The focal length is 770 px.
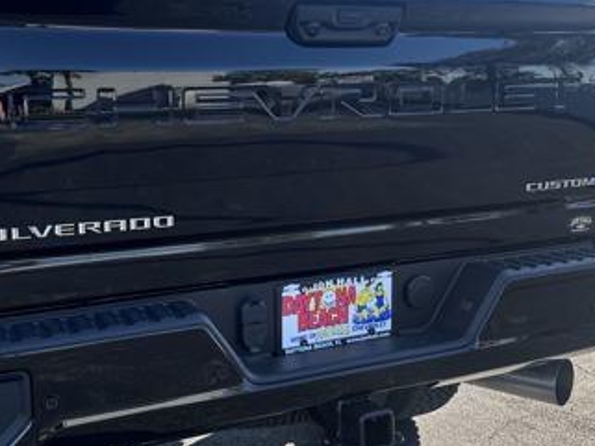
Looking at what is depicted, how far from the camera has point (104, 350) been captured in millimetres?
1946

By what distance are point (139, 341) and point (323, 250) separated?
2.27ft

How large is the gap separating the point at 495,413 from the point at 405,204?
68.3 inches

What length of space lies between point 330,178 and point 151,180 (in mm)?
590

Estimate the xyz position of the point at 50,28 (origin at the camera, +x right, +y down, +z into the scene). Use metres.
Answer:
(-0.62, -0.49, 1.88)

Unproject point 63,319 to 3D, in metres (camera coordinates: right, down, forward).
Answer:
(-0.61, 0.25, 1.99)

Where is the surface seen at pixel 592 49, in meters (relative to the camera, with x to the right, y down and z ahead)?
(1.05, -0.62, 2.80)

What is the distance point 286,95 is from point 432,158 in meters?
0.58

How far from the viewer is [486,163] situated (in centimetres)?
264

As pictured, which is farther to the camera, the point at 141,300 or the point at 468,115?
the point at 468,115

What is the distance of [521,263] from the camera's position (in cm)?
268

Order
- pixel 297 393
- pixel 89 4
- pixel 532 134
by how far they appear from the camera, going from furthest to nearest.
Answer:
pixel 532 134 → pixel 297 393 → pixel 89 4

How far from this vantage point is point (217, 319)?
2.26 m

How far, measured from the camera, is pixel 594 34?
9.16 ft

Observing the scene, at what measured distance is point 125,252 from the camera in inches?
81.6

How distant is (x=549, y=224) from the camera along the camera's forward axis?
285 cm

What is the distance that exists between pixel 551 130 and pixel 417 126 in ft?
1.93

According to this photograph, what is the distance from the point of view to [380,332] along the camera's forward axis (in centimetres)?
255

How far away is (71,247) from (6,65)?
0.49 meters

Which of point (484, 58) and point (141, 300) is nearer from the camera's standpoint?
point (141, 300)

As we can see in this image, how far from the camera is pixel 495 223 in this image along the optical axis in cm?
272

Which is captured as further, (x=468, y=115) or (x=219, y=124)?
(x=468, y=115)

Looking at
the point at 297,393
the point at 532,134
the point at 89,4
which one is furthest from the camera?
the point at 532,134
